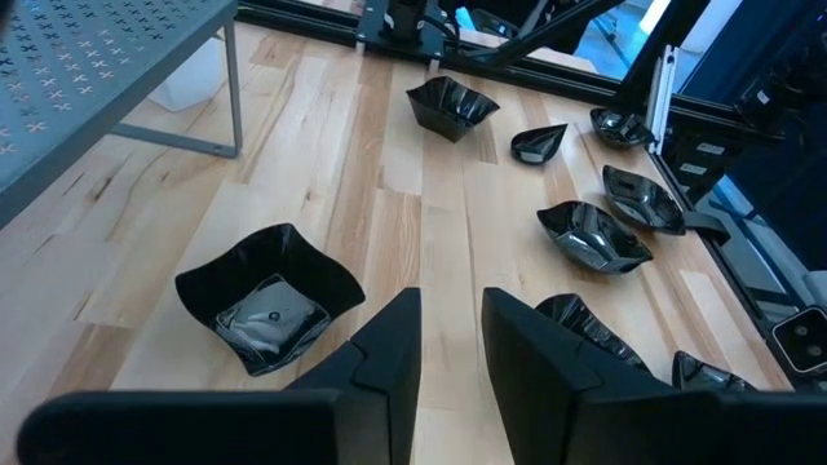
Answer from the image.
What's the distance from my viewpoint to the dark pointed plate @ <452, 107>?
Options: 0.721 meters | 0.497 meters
0.497 meters
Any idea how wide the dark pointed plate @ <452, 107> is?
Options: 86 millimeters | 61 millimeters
86 millimeters
